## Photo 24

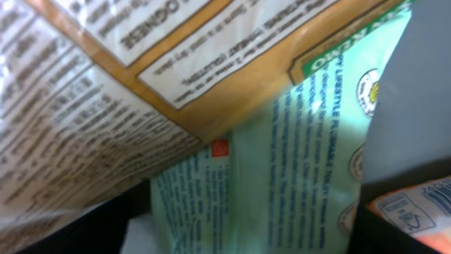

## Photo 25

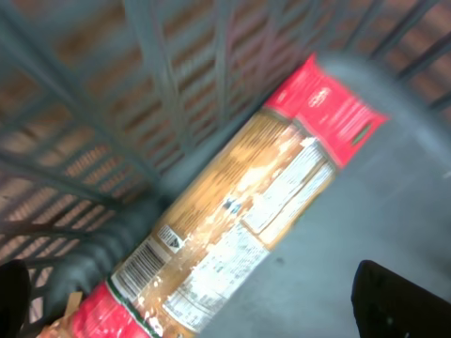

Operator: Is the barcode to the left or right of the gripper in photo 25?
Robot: left
